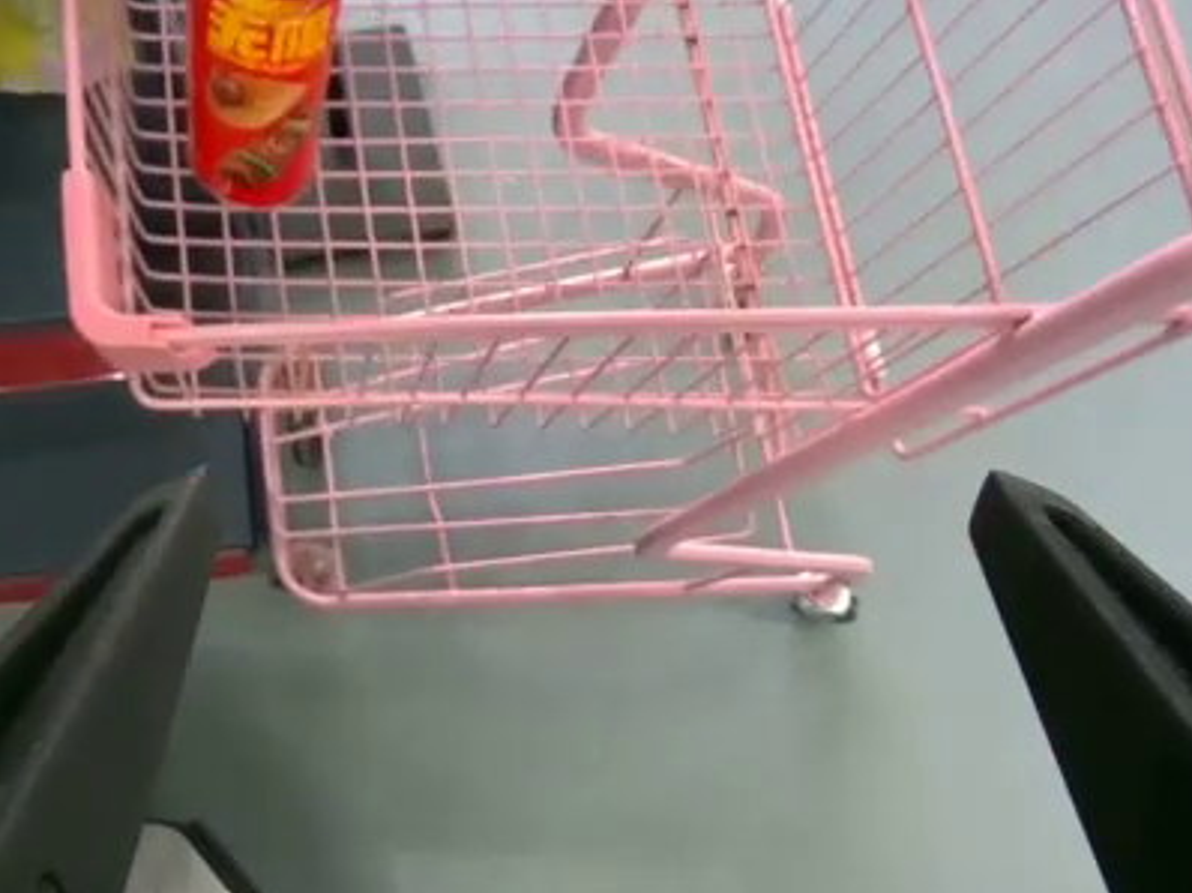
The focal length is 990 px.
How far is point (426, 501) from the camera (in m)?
1.085
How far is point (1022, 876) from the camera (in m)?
1.075
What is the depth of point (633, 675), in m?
1.094
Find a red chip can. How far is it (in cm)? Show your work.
Pixel: (232, 70)
Edges: (190, 101), (324, 101)
Size in the image = 324 - 190 = 134 px
Real size ≈ 6.1 cm
Distance = focal length × real size / size in the image = 990 × 6.1 / 134 = 45.1 cm
